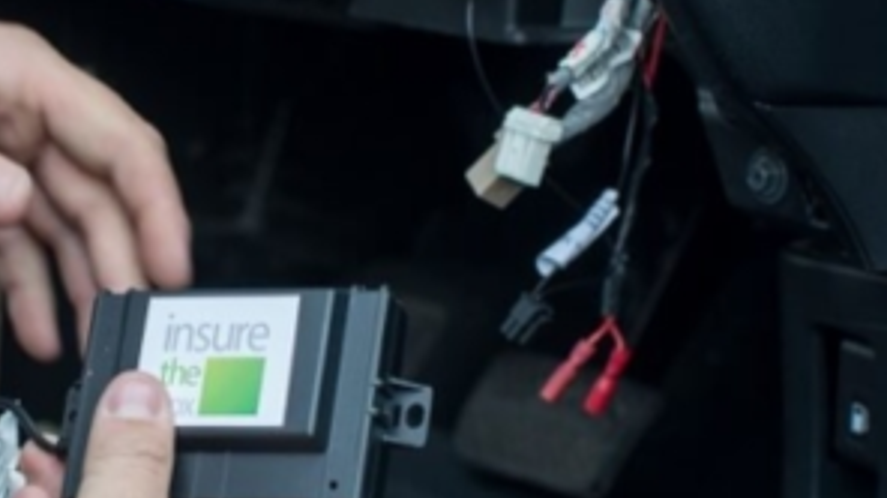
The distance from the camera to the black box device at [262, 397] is 46.4 inches.
